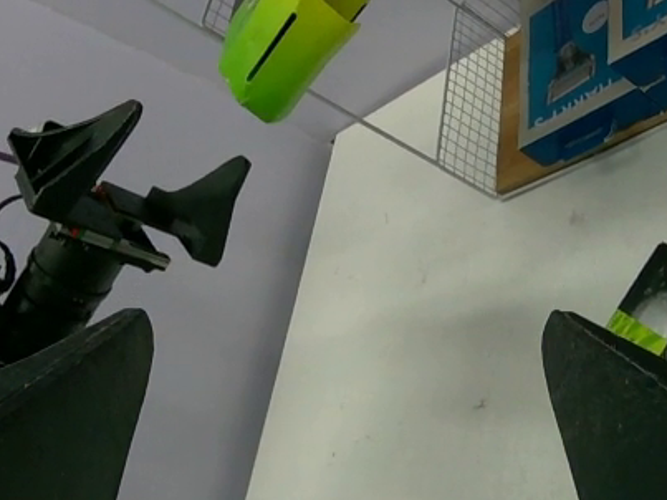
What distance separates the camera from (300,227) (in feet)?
3.293

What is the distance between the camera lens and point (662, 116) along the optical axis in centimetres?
47.4

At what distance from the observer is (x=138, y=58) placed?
90.9cm

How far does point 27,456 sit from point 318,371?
27.99 inches

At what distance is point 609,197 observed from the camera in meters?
0.502

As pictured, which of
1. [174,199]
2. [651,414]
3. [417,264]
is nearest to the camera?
[651,414]

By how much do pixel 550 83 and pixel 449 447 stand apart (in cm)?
31.8

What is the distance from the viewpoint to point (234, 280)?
0.932 meters

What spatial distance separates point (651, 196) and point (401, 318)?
29.3cm

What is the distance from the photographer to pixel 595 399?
0.375 feet

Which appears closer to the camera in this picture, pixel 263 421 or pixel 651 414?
pixel 651 414

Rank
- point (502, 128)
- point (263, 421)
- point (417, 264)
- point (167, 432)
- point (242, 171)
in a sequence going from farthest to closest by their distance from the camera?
point (263, 421)
point (167, 432)
point (417, 264)
point (502, 128)
point (242, 171)

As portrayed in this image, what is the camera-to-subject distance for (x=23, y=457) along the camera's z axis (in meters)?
0.095

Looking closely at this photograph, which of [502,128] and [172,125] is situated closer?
[502,128]

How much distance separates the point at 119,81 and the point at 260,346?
1.364ft

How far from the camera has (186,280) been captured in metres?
0.895

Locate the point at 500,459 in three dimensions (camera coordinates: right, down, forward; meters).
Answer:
(0.129, 0.161, 0.504)

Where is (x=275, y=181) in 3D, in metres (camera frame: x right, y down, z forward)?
(-0.088, -0.105, 0.994)

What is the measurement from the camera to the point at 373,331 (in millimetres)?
721

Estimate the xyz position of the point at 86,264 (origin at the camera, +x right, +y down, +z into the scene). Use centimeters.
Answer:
(-16.3, 0.9, 43.5)

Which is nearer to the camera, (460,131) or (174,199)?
(174,199)

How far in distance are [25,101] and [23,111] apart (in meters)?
0.014

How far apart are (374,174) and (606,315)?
1.439 feet
